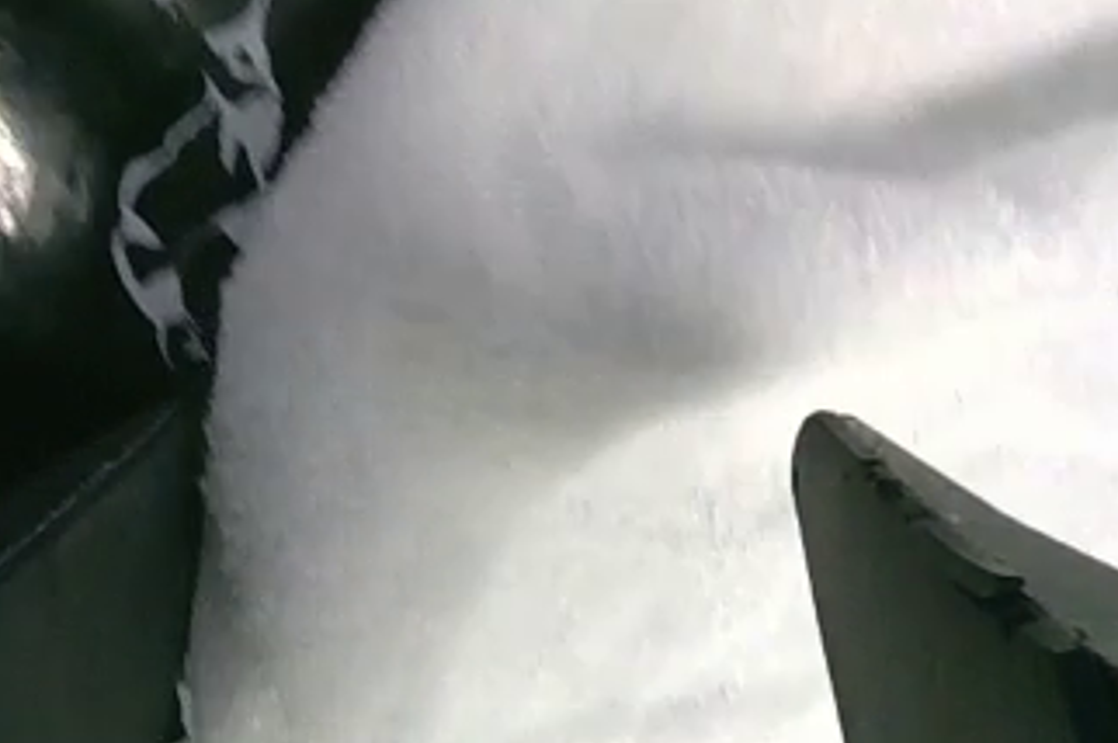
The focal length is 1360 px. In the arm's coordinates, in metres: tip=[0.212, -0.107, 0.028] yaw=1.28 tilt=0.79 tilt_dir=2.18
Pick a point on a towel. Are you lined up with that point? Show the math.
Towel: at (1039, 29)
Going straight down, the gripper lands at: (431, 409)
Offset right in the image ≈ 0.094 m
Offset up in the image ≈ 0.043 m
Image right, in the arm's axes = (cos(yaw), sin(yaw)) = (cos(1.28), sin(1.28)) = (0.287, 0.958)
Image up, in the arm's axes = (-sin(yaw), cos(yaw)) = (-0.958, 0.287)
Move = offset right · image right + offset up · image up = 0.094 · (0.287, 0.958) + 0.043 · (-0.958, 0.287) = (-0.014, 0.102) m
Target = tip + move = (0.212, -0.107) + (-0.014, 0.102) = (0.198, -0.005) m
Length of the move = √((-0.014)² + 0.102²) = 0.103 m
Lined up (within 0.02 m)? 0.103 ≥ 0.02, so no
